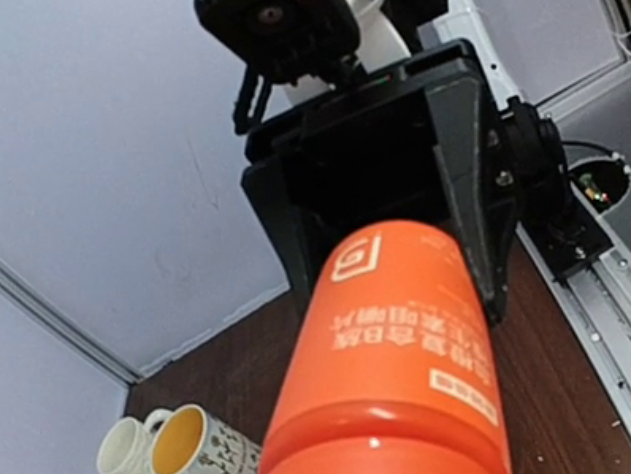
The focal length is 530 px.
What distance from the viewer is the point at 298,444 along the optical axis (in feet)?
0.290

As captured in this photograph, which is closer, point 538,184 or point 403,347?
point 403,347

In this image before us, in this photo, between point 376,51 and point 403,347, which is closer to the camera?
point 403,347

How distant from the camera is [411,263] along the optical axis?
133mm

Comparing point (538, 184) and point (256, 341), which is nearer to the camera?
point (538, 184)

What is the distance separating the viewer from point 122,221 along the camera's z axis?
79.5cm

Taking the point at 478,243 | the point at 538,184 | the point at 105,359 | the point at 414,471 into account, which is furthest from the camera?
the point at 105,359

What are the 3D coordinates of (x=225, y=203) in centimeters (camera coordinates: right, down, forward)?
(-13.3, -5.0, 78.7)

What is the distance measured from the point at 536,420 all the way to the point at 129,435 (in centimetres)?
52.5

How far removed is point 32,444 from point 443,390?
82.3 cm

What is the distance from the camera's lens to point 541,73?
683 mm

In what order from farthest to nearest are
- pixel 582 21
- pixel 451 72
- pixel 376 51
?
pixel 582 21
pixel 376 51
pixel 451 72

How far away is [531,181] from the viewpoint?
49.2 centimetres

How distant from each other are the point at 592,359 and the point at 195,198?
0.581 meters

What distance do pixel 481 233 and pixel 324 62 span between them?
73 millimetres

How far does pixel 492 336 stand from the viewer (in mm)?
500

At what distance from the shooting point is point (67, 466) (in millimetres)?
735

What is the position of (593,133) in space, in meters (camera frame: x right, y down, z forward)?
(0.345, -0.134, 0.598)

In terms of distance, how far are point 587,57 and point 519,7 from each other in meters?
0.133

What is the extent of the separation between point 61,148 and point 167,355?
435mm

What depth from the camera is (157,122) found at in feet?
2.331

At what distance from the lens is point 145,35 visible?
64.2 centimetres

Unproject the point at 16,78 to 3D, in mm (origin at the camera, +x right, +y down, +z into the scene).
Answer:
(-424, -226, 657)
